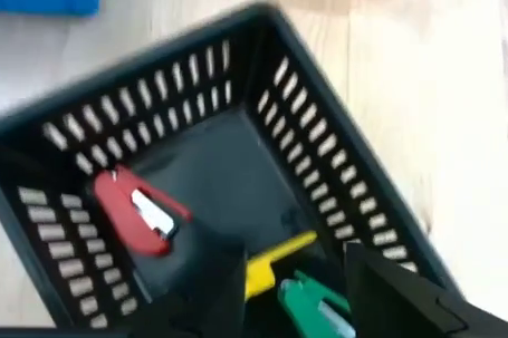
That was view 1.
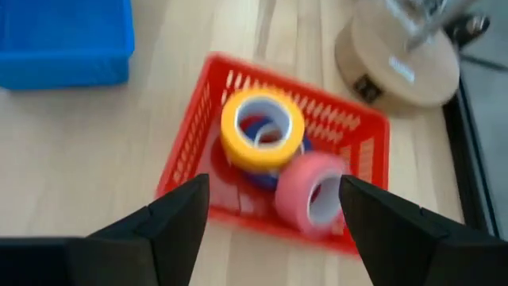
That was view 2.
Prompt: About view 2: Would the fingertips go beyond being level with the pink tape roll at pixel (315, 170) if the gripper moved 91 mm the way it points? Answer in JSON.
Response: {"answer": true}

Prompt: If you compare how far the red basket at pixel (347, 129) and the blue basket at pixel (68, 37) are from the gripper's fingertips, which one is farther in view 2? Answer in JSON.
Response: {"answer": "blue basket"}

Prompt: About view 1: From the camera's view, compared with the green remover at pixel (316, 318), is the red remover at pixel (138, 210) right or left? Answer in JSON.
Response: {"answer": "left"}

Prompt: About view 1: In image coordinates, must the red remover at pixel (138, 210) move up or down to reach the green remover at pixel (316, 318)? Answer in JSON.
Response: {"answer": "down"}

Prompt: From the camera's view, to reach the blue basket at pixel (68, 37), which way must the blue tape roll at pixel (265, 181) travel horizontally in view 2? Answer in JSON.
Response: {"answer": "left"}

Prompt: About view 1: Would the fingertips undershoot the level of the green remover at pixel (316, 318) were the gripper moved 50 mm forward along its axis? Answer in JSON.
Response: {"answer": false}

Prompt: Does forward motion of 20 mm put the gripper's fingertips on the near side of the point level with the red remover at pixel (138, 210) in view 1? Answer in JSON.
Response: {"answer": true}

